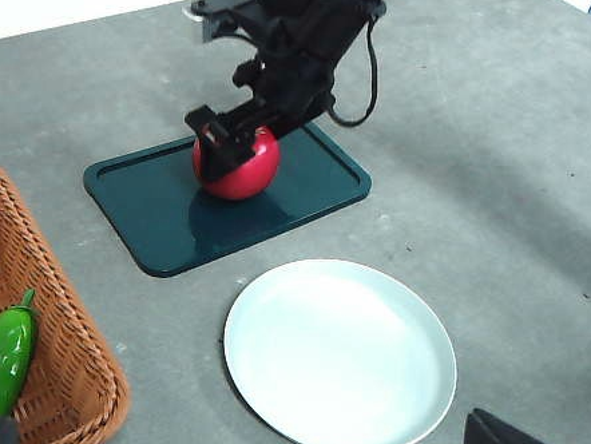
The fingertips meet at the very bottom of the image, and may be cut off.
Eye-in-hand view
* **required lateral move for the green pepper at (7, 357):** left
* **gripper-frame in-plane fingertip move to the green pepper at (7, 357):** 16.6 cm left, 12.6 cm down
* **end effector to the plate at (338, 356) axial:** 33.9 cm
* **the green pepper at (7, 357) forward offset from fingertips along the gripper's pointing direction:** 27.5 cm
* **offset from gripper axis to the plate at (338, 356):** 7.7 cm right, 15.8 cm down
